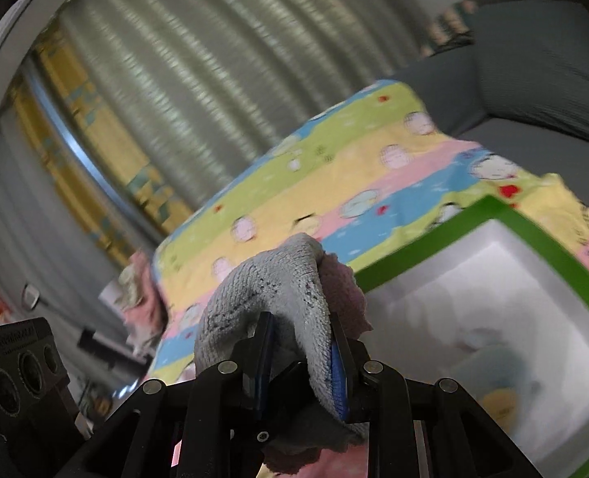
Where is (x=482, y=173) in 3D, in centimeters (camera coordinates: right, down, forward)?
(35.0, -12.9, 36.6)

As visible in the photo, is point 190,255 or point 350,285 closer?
point 350,285

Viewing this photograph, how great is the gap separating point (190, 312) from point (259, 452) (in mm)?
729

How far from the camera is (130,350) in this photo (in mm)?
1226

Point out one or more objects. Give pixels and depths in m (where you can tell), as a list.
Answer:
- green-rimmed white box (517, 224)
- grey cloth (275, 286): 0.112 m

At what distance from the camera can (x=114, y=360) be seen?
1106 mm

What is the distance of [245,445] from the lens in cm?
6.4

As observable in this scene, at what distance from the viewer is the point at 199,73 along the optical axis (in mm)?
864

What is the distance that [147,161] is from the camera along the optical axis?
3.336 feet

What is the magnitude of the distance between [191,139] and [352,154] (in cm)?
72.9

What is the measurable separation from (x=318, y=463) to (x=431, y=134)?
0.724 meters

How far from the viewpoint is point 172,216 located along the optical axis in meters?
1.139

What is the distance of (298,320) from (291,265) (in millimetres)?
25

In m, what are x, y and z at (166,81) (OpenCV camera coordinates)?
(-0.562, -0.705, 0.853)

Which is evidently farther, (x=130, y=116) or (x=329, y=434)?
(x=130, y=116)

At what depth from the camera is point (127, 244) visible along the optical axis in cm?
115.7

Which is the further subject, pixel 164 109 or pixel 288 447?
pixel 164 109

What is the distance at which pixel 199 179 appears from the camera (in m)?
1.046
